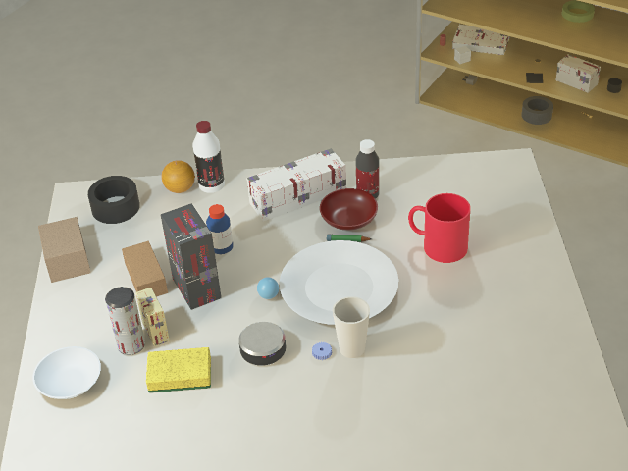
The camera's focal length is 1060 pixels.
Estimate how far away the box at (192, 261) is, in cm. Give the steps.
Real size ≈ 19.7 cm
Edges: (182, 206), (201, 305)
Apparent size = √((201 − 182)² + (305 − 206)²) = 101 px
Depth = focal length × real size ÷ apparent size = 1060 × 19.7 ÷ 101 = 206.8 cm
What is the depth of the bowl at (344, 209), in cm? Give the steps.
Real size ≈ 11.9 cm
Edges: (320, 209), (377, 209)
Apparent size = 377 − 320 = 57 px
Depth = focal length × real size ÷ apparent size = 1060 × 11.9 ÷ 57 = 221.3 cm
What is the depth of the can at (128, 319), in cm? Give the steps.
Real size ≈ 5.2 cm
Edges: (111, 324), (139, 317)
Apparent size = √((139 − 111)² + (324 − 317)²) = 29 px
Depth = focal length × real size ÷ apparent size = 1060 × 5.2 ÷ 29 = 190.1 cm
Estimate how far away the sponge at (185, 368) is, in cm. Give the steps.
Real size ≈ 11.4 cm
Edges: (146, 372), (210, 367)
Apparent size = √((210 − 146)² + (372 − 367)²) = 64 px
Depth = focal length × real size ÷ apparent size = 1060 × 11.4 ÷ 64 = 188.8 cm
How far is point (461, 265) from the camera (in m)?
2.111
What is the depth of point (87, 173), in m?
3.767
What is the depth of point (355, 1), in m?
4.563
